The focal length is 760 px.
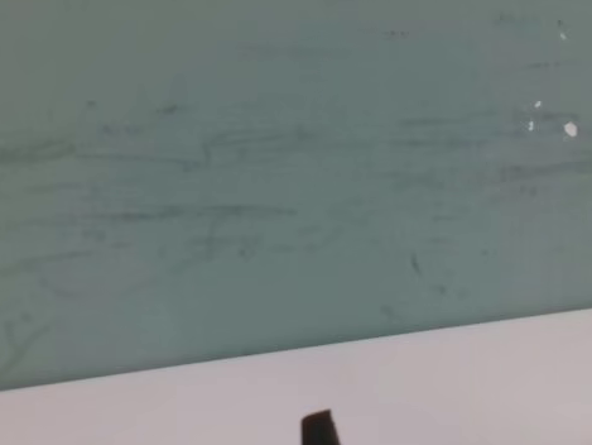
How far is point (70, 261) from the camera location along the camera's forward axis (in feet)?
1.532

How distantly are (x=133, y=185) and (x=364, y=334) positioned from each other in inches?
7.02

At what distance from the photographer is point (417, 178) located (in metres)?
0.483

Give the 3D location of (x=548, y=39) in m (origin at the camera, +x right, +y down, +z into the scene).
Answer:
(0.155, -0.112, 0.473)

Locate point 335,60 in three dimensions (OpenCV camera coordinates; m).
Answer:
(0.023, -0.097, 0.459)

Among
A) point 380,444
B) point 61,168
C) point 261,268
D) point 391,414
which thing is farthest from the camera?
point 261,268

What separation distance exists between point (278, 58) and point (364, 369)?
0.193m

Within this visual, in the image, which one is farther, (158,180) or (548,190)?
(548,190)

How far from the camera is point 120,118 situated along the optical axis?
1.481ft

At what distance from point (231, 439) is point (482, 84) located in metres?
0.262

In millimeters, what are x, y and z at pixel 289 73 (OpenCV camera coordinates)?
(-4, -88, 458)

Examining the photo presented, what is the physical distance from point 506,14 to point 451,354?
21.0 centimetres

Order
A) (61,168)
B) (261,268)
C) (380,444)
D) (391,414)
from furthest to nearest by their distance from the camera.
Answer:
(261,268) → (61,168) → (391,414) → (380,444)

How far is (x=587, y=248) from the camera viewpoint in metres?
0.509

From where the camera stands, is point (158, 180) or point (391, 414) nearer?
point (391, 414)

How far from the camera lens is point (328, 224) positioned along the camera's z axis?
0.482 meters

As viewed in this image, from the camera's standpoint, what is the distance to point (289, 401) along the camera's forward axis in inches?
16.75

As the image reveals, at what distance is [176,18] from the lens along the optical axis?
0.443 meters

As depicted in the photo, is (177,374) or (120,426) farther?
(177,374)

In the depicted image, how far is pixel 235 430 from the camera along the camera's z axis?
401mm

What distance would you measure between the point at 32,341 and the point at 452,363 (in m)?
0.260

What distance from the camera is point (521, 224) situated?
19.64 inches

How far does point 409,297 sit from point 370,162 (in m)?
0.095
